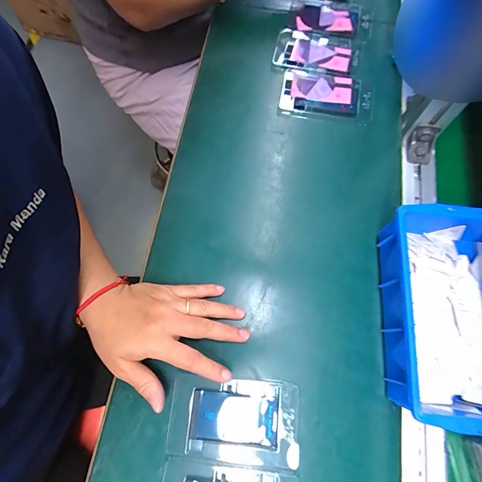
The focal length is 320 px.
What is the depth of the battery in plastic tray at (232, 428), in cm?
31.4
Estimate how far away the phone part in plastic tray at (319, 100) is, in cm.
44.8
